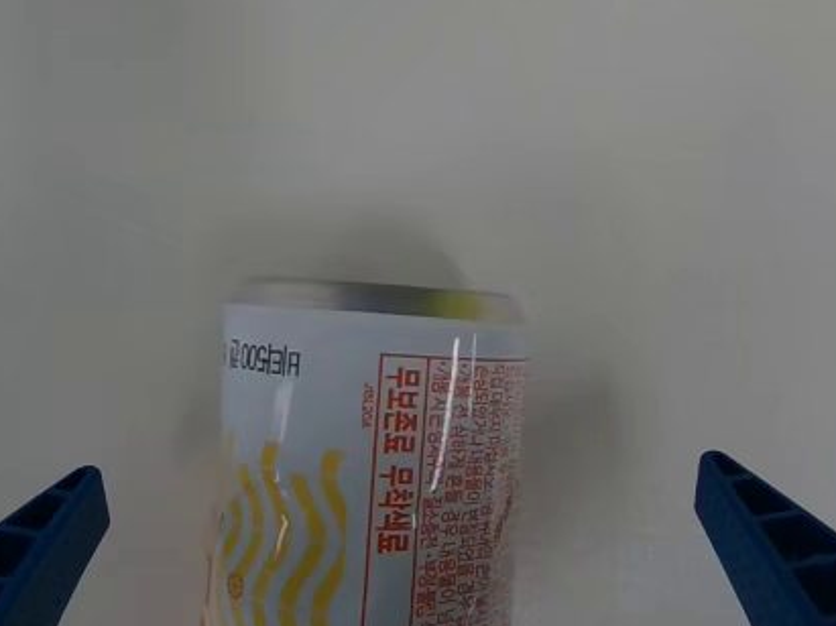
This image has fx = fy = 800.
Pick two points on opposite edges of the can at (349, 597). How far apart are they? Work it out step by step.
Real size ≈ 4.7 cm
Endpoints: (205, 586), (509, 610)
Size in pixels = sqrt((509 - 205)^2 + (610 - 586)^2) = 305 px
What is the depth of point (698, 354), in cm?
17.4
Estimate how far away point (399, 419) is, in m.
0.113
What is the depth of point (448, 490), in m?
0.116
